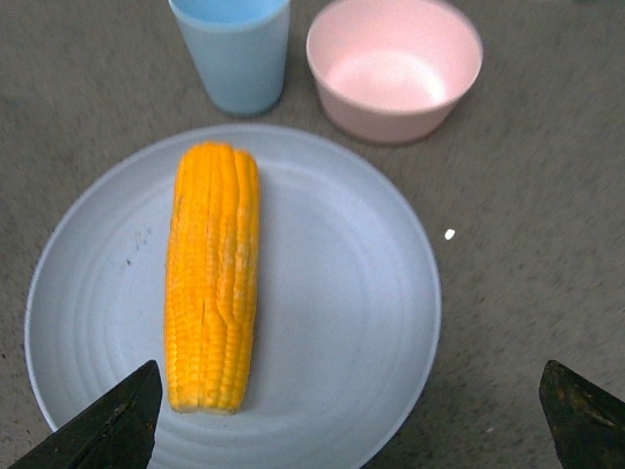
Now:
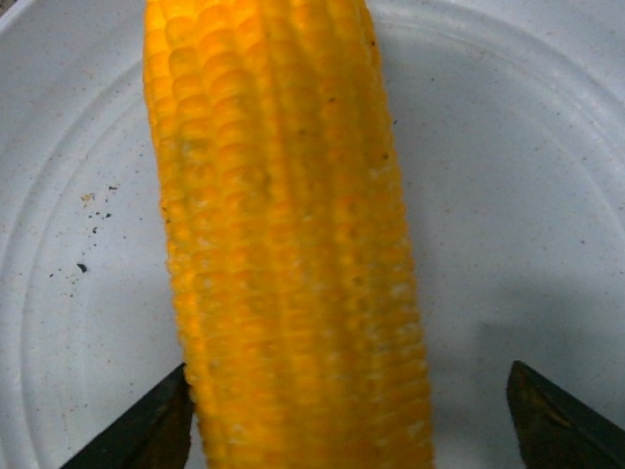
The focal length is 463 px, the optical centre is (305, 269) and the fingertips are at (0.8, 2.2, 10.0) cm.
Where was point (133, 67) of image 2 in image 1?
[168, 185]
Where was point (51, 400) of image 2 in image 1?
[100, 318]
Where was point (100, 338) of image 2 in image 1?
[129, 291]
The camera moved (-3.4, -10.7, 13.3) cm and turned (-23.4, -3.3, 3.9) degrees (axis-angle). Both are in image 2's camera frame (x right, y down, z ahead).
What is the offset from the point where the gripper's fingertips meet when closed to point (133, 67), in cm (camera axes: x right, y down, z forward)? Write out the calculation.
Same point in image 1: (168, 185)
Lens distortion: small
Corrected for the turn = (168, 185) rotated by (23.4, 3.3, -3.9) degrees = (162, -25)
Parallax in y = -25 − 67 = -92 px
Pixels from centre = -25 − 269 = -294 px
Depth = (focal length × move down − pixels from centre × move ahead) / parallax = (463 × (-10.7) − (-294) × 13.3) / (-92) = (-4954.1 − (-3910.2)) / (-92) = -1043.9 / (-92) = 11.3 cm
Right of the camera = (x − centre x) × depth / focal length = (133 − 305) × 11.3 / 463 = -4.2 cm
Down from the camera = (y − centre y) × depth / focal length = (67 − 269) × 11.3 / 463 = -4.9 cm
From the fingertips = (right, down, depth) − fingertips = (-4.2, -4.9, 11.3) − (0.8, 2.2, 10.0) = (-5.0, -7.1, 1.3) cm
Would the fingertips close on that exact spot? no
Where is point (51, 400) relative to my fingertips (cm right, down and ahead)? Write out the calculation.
Same point in image 1: (100, 318)
Lens distortion: small
Corrected for the turn = (100, 318) rotated by (23.4, 3.3, -3.9) degrees = (122, 139)
Parallax in y = 139 − 400 = -261 px
Pixels from centre = 139 − 269 = -130 px
Depth = (focal length × move down − pixels from centre × move ahead) / parallax = (463 × (-10.7) − (-130) × 13.3) / (-261) = (-4954.1 − (-1729)) / (-261) = -3225.1 / (-261) = 12.4 cm
Right of the camera = (x − centre x) × depth / focal length = (51 − 305) × 12.4 / 463 = -6.8 cm
Down from the camera = (y − centre y) × depth / focal length = (400 − 269) × 12.4 / 463 = 3.5 cm
From the fingertips = (right, down, depth) − fingertips = (-6.8, 3.5, 12.4) − (0.8, 2.2, 10.0) = (-7.6, 1.3, 2.4) cm
Would the fingertips close on that exact spot? no
